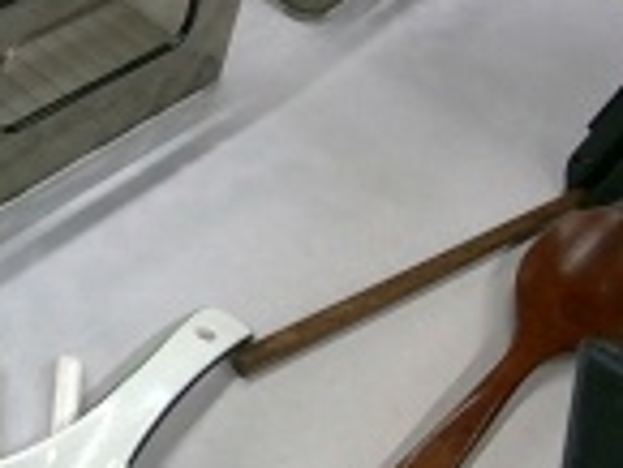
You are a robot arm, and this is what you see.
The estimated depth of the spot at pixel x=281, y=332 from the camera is 27.3 cm.
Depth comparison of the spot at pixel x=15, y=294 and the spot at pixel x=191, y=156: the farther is the spot at pixel x=191, y=156.
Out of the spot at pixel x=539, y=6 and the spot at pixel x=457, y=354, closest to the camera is the spot at pixel x=457, y=354.
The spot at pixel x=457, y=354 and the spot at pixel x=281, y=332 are 5.7 cm apart.
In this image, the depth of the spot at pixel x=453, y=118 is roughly 37.5 cm.
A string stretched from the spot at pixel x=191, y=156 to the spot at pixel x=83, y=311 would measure 7.8 cm.
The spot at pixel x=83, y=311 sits 26.3 cm from the camera.
